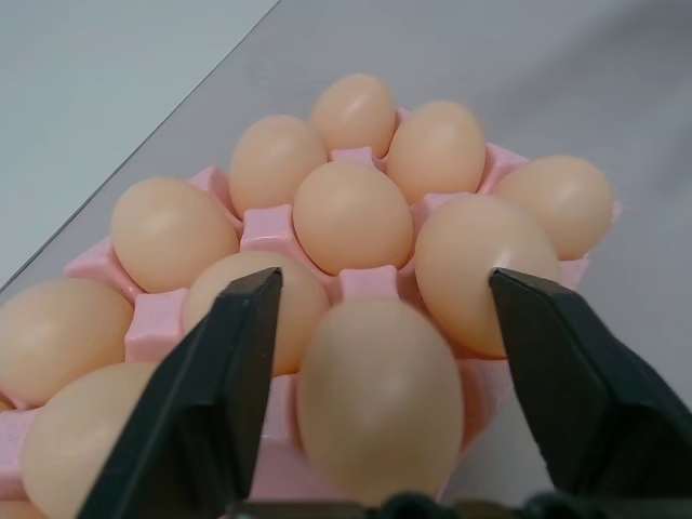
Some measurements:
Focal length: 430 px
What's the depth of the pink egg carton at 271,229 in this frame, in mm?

141 millimeters, roughly.

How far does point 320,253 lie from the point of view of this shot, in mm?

Roughly 132 millimeters from the viewpoint.

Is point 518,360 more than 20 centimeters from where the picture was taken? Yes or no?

No.

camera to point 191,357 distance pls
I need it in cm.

Maybe 7 centimeters.

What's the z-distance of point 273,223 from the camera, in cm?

It's about 14 centimeters away.

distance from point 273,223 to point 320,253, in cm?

2 centimeters or so.

